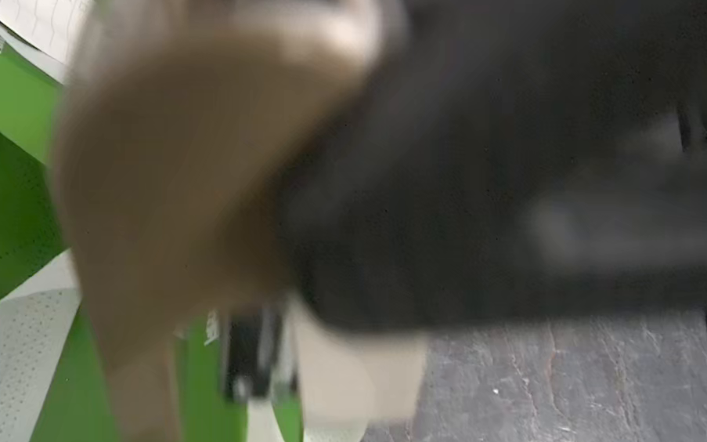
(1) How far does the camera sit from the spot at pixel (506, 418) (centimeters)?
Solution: 35.4 cm
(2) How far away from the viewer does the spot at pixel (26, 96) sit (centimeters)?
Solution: 22.1 cm
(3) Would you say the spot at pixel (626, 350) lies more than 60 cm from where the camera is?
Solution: no
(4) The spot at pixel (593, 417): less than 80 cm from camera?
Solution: yes
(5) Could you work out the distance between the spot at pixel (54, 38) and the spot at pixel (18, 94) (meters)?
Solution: 0.054 m
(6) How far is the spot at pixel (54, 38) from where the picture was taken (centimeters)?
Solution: 25.6 cm
